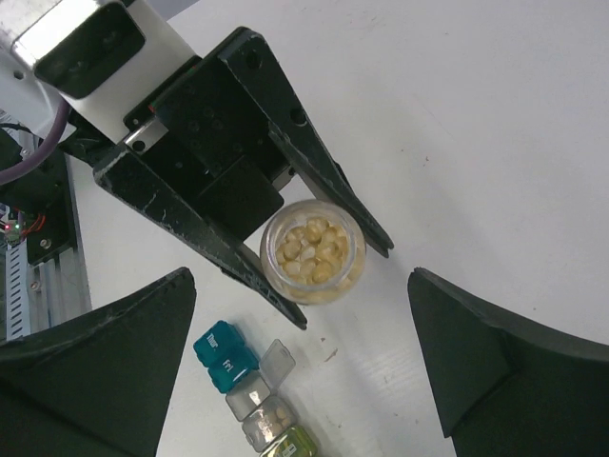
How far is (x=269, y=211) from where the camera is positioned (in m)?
0.236

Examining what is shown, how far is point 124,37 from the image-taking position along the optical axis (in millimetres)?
151

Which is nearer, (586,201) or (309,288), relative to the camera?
(309,288)

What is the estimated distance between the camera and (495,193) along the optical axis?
0.346m

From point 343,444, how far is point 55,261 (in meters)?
0.423

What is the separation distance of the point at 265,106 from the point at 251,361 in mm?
235

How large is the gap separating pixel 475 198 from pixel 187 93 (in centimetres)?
28.0

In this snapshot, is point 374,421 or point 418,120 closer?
point 374,421

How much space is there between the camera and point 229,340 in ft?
1.121

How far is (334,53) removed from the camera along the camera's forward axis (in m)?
0.477

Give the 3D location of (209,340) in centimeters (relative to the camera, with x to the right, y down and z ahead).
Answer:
(-9.0, 10.2, 34.6)

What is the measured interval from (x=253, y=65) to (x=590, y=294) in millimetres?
306

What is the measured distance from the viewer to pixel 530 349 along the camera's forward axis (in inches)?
2.76

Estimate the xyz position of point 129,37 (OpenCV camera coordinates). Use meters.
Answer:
(-0.074, -0.081, 0.153)

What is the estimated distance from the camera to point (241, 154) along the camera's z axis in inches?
8.06

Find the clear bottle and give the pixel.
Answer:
[312,252]

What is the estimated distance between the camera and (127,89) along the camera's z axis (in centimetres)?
17.1

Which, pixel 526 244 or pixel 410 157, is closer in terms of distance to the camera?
pixel 526 244
